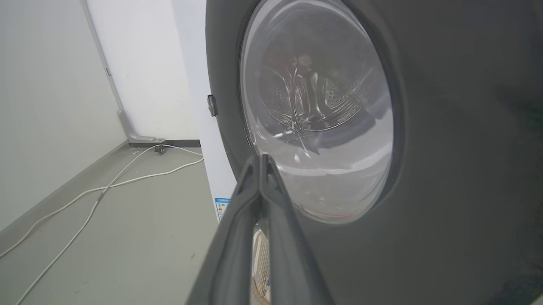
Is the spot at pixel (x=121, y=47) in excess of 520 mm from the lens? Return a boolean. -> true
Tell me the distance from the camera to the spot at pixel (x=149, y=76). -> 1053 mm
Checking: how far is the spot at pixel (x=119, y=137) from the spot at pixel (x=149, y=76)? -> 405 mm
i need the depth for the spot at pixel (x=108, y=211) -> 818 mm
Can you estimate how far the spot at pixel (x=177, y=90) is from the spot at pixel (x=108, y=211)? -> 632 mm
What's the depth of the spot at pixel (x=58, y=40) in this frame? -> 814 mm
Would you say the spot at pixel (x=172, y=181) is behind the spot at pixel (x=119, y=137), depth-wise, from the camera's view? Return a boolean. -> false
